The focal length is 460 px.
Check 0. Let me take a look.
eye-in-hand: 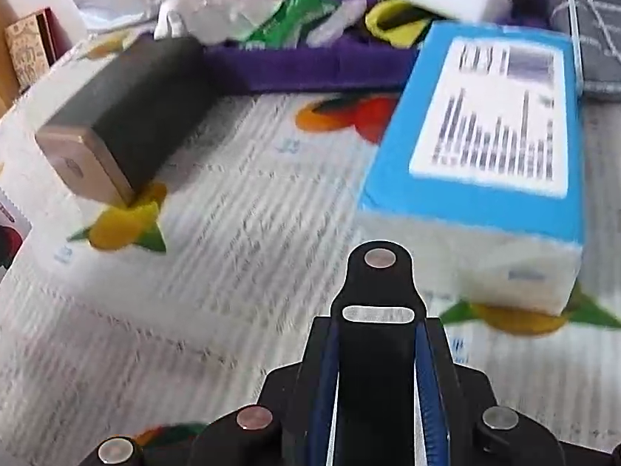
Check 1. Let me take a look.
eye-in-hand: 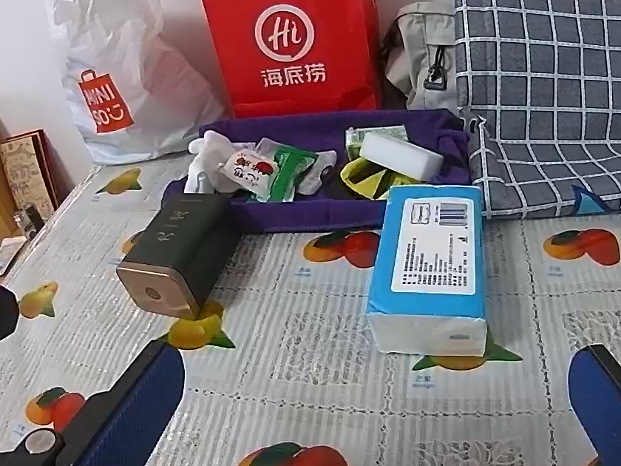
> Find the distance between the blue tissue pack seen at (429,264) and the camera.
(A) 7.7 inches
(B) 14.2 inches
B
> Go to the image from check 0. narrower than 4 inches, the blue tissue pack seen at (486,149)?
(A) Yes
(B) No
A
